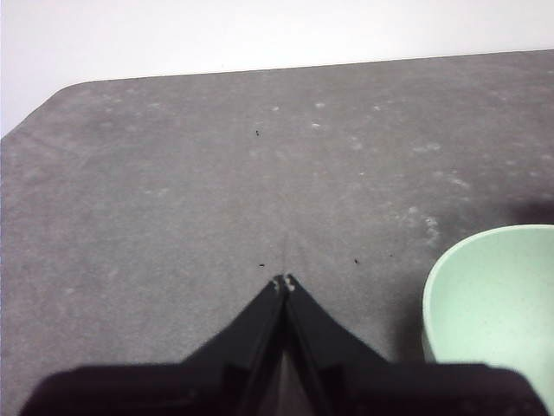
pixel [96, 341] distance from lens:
26.2 centimeters
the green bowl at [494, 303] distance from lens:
22.3 centimeters
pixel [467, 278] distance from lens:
21.3 centimeters
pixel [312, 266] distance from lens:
30.9 centimeters
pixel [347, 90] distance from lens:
63.0 centimeters
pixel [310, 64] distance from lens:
74.4 centimeters
